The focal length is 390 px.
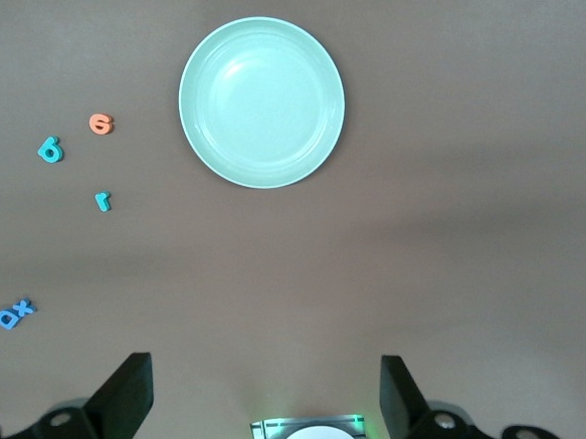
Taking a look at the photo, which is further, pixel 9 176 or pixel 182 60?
pixel 9 176

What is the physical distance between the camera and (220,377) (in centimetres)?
63.9

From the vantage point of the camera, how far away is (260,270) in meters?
0.57

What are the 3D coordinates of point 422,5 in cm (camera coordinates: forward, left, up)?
(45.0, -15.1, 24.9)

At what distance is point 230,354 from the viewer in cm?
62.3

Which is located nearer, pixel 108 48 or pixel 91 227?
pixel 108 48

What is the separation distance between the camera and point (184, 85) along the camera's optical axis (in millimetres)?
460

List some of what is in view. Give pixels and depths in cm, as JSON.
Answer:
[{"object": "green plate", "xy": [261, 101], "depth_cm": 48.5}]

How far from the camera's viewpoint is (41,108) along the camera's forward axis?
0.49m

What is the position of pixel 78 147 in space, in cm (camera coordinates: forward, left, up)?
(51.1, 28.2, 9.5)

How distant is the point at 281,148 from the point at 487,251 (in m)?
0.33

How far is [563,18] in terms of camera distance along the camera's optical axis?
0.45m

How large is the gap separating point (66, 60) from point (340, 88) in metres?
0.34

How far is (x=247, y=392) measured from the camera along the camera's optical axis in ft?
2.13

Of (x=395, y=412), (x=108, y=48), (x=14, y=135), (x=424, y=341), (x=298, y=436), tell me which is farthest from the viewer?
(x=298, y=436)

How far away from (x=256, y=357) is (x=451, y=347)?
12.27 inches

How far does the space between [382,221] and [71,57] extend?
17.63 inches

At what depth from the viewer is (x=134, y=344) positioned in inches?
24.35
